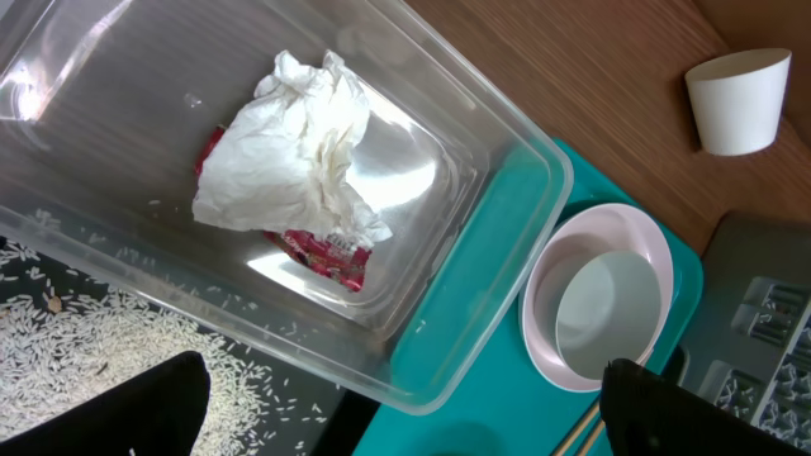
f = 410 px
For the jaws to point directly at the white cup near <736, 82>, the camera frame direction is up.
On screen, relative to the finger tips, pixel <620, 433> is lower.
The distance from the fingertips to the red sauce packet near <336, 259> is 194 millimeters.
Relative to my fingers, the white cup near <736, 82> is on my right.
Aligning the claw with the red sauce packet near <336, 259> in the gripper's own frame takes 48 millimeters to the left and 70 millimeters down.
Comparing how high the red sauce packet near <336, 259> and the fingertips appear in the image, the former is higher.
